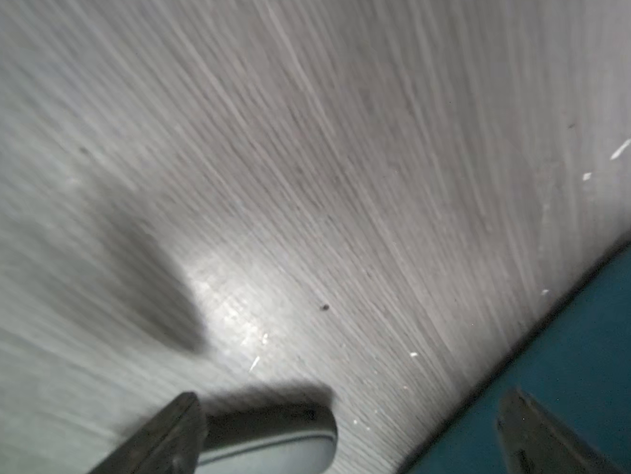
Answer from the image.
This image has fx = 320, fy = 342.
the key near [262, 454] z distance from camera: 11.9 centimetres
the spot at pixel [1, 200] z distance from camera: 7.7 centimetres
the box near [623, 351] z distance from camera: 12.5 centimetres
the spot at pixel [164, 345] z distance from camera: 10.4 centimetres
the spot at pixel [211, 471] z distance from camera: 11.4 centimetres
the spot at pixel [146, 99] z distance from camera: 7.5 centimetres
